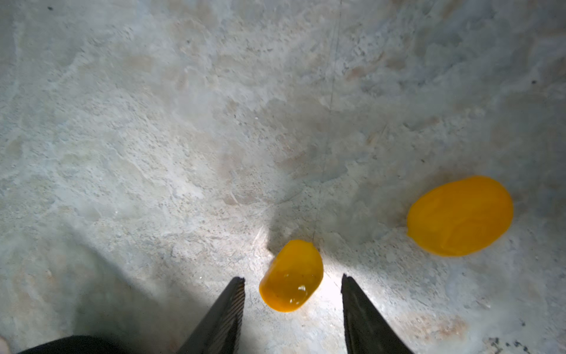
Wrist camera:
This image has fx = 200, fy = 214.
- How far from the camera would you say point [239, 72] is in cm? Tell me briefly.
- 10.6 cm, roughly.
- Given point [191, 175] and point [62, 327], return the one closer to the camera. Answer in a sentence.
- Point [191, 175] is nearer the lens.
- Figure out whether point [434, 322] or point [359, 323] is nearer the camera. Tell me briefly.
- Closer: point [359, 323]
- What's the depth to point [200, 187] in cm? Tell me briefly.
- 12.1 cm, roughly.
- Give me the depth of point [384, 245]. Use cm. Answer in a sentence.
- It's 10.3 cm away.
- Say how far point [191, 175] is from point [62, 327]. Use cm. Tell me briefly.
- Around 18.1 cm, point to point.
